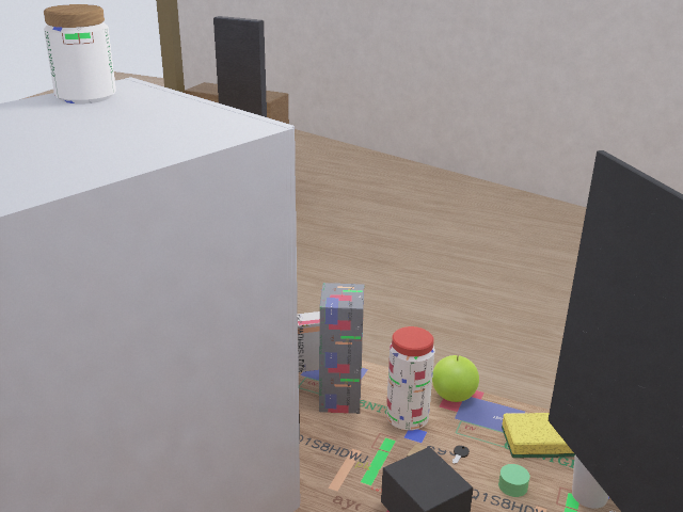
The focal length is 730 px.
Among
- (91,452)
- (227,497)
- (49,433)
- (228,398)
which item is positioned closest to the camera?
(49,433)

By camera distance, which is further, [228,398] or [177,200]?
[228,398]

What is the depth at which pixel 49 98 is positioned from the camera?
0.819 metres

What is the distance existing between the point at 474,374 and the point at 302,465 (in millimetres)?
304

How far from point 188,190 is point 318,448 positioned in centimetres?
54.5

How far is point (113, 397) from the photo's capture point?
0.670 meters

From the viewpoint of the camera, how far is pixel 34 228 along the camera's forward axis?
558 millimetres

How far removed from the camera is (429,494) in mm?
911

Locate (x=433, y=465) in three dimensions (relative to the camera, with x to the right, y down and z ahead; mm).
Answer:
(120, 273, 956)

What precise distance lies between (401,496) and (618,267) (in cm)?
39.6

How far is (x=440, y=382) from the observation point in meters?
1.146

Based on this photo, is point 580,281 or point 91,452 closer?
point 91,452

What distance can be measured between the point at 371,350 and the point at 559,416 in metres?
1.870

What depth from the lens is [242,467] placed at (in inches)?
33.49

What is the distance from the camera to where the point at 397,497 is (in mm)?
937

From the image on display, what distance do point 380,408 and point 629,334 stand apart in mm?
487

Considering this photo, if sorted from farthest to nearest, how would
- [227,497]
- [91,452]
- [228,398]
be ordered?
[227,497], [228,398], [91,452]

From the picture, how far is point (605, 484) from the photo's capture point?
2.739 ft

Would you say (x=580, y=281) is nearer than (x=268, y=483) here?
Yes

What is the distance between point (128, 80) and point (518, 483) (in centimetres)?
72.5

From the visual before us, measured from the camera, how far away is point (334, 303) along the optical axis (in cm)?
106.7

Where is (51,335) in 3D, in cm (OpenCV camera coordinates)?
(-23.7, 6.5, 60.0)

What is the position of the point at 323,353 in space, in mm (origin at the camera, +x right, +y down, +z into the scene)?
(-26, 146, 1093)
